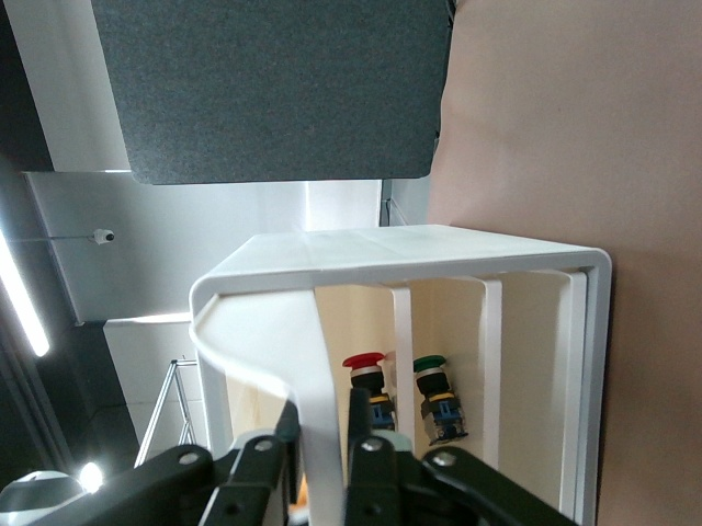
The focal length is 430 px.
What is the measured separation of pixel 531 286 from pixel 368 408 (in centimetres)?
22.4

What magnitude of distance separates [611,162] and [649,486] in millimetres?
223

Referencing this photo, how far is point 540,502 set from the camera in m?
0.09

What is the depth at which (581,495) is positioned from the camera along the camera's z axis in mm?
332

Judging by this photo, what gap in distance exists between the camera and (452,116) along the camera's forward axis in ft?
1.99

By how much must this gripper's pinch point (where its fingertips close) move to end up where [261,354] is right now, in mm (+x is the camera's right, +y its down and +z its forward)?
(-28, -26, 13)

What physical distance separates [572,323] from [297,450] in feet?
0.84

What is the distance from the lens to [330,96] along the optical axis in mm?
2533

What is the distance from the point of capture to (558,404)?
33.7cm

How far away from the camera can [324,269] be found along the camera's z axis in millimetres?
274

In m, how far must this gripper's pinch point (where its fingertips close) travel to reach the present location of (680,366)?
0.23

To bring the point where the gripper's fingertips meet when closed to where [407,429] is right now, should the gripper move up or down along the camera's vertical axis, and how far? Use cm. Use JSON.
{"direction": "down", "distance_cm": 5.9}

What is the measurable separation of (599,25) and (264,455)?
0.37m

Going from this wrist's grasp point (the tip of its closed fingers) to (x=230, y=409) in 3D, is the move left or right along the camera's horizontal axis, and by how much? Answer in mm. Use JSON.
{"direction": "left", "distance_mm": 74}

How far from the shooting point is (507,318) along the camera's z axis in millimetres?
337

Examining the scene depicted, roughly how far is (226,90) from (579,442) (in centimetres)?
257.4

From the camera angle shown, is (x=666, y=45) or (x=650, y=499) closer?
(x=666, y=45)

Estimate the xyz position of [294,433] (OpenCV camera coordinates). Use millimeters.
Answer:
(-18, 51, 130)

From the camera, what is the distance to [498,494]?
0.315 ft

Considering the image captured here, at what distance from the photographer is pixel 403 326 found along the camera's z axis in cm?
29.5

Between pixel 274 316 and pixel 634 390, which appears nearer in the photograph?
pixel 274 316

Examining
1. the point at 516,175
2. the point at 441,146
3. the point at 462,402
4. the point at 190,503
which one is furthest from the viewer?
the point at 441,146

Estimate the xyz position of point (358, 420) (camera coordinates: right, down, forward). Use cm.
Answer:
(0.1, 4.9, 13.6)

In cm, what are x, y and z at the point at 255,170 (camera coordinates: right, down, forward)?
(-62.7, -61.4, 267.7)

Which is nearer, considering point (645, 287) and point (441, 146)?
point (645, 287)

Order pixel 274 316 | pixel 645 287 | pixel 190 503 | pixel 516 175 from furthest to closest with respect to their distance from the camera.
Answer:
pixel 516 175 > pixel 645 287 > pixel 274 316 > pixel 190 503

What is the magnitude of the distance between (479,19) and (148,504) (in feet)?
1.89
